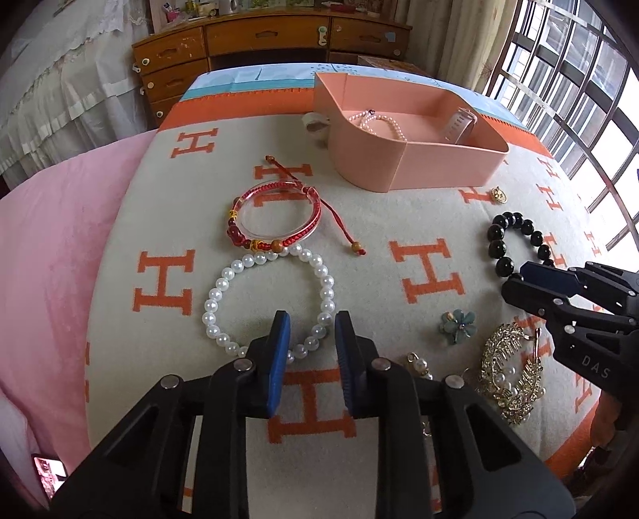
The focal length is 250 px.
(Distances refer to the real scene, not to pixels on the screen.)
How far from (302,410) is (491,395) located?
0.389ft

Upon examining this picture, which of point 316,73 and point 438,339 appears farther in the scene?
point 316,73

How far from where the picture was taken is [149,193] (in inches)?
6.95

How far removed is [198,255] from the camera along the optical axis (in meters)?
0.15

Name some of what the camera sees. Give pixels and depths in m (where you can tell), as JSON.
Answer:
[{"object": "gold pearl-set hair comb", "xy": [511, 375]}, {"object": "pink watch", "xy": [461, 126], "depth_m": 0.166}, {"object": "red cord bracelet", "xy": [276, 218]}, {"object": "pearl necklace", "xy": [380, 122]}, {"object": "white pearl bracelet", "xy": [268, 304]}, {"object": "pink box", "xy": [415, 168], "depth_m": 0.166}]

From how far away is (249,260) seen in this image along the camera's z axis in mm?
146

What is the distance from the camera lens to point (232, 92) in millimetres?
272

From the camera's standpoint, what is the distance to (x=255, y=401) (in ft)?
0.21

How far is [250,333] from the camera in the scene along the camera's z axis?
127mm

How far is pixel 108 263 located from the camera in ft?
0.46

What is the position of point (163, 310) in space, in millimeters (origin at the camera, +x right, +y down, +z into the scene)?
(-94, 37, 129)

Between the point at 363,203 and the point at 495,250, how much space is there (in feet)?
0.37

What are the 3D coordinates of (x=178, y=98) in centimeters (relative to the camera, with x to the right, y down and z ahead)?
(-62.5, -70.5, 85.2)

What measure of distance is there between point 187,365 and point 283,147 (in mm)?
188

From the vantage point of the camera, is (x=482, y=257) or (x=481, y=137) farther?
(x=481, y=137)

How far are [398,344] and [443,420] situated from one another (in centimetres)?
7.8

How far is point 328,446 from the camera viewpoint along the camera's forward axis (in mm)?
97

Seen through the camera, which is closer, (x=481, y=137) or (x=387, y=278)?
(x=387, y=278)
